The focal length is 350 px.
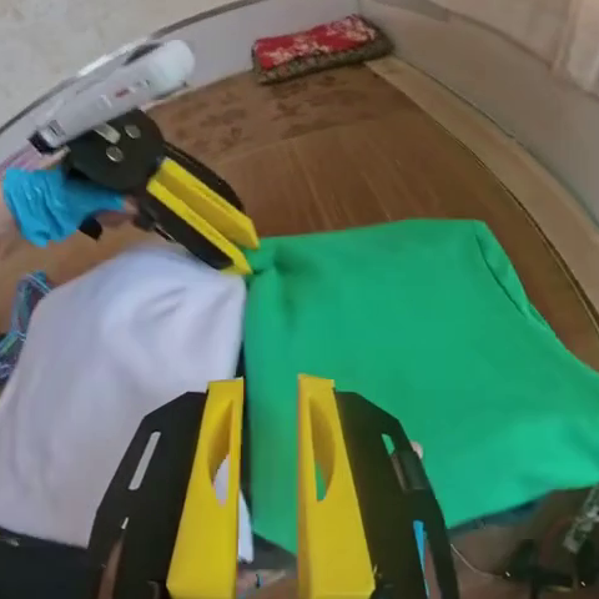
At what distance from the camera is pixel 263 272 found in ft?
0.966

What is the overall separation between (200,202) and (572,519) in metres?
1.233

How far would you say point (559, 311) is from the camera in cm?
54.6

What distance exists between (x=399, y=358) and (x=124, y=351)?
0.201 metres

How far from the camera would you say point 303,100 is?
1172 mm

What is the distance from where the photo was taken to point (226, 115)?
1233mm

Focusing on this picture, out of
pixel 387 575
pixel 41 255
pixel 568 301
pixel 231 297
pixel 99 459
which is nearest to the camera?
pixel 387 575

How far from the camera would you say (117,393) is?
0.729ft

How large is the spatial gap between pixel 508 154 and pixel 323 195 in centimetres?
50.8

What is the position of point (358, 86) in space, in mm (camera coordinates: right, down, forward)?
(218, -774, 1176)

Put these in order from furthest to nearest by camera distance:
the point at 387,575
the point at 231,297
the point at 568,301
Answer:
the point at 568,301, the point at 231,297, the point at 387,575

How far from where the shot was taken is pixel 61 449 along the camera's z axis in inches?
8.32

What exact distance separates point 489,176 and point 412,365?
73.8 centimetres

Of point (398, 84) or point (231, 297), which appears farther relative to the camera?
point (398, 84)

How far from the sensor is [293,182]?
0.867 m

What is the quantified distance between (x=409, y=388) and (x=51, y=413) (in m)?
0.281

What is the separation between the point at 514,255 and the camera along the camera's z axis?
0.630 m

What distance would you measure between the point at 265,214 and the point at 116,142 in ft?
2.003

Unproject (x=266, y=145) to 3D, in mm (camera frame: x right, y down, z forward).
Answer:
(-90, -460, 1015)

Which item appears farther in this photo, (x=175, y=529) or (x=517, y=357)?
(x=517, y=357)

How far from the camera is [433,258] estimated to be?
0.997ft

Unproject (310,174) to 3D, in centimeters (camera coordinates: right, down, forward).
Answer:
(2.9, -31.7, 87.9)

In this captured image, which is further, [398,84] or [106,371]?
[398,84]
